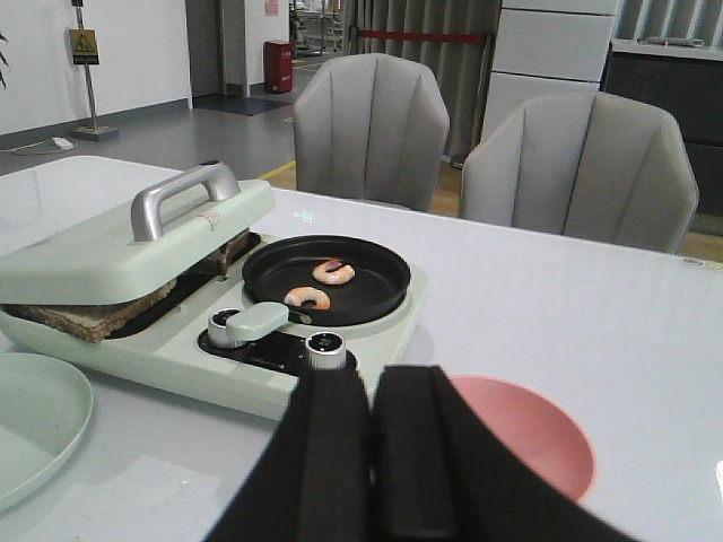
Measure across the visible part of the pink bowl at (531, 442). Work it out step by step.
Actual size ≈ 10.8 cm
Edges: (475, 376), (595, 481)
Apparent size = √((595 - 475)² + (481 - 376)²) = 159 px
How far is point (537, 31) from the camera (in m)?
3.004
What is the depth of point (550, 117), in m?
1.282
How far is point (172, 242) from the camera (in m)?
0.460
